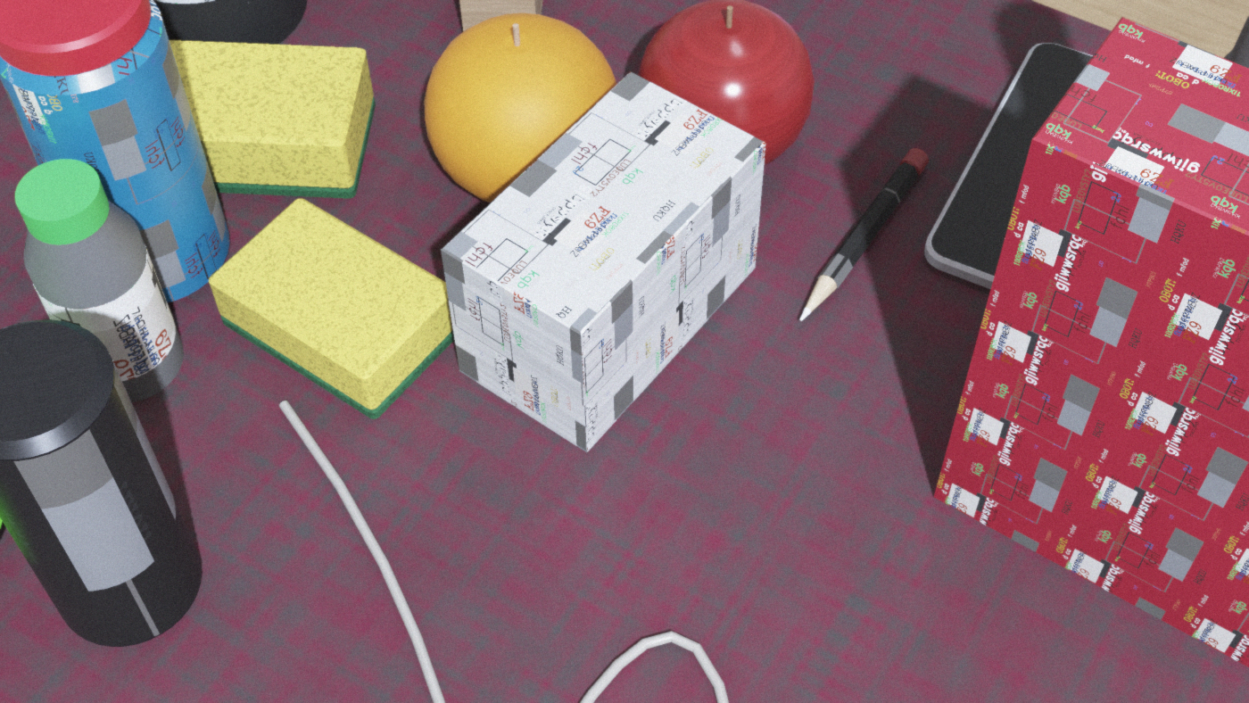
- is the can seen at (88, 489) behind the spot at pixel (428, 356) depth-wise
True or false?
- false
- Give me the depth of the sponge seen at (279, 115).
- 706 mm
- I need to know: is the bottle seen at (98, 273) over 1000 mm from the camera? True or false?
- false
